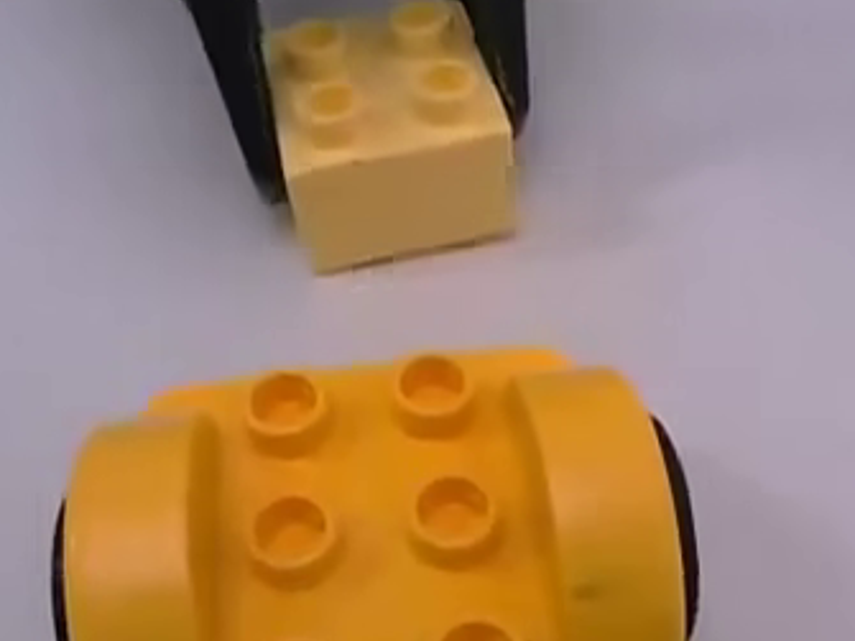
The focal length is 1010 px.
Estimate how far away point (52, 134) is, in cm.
17.9
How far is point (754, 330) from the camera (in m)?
0.142
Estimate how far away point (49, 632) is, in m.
0.122
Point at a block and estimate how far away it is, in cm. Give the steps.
Position in the image: (391, 121)
Edge pixels: (371, 21), (417, 252)
Size in pixels = sqrt((417 - 371)**2 + (252 - 21)**2) = 236 px
Physical size ~ 3.6 cm
Distance from the camera = focal length * physical size / size in pixels = 1010 * 3.6 / 236 = 15.4 cm
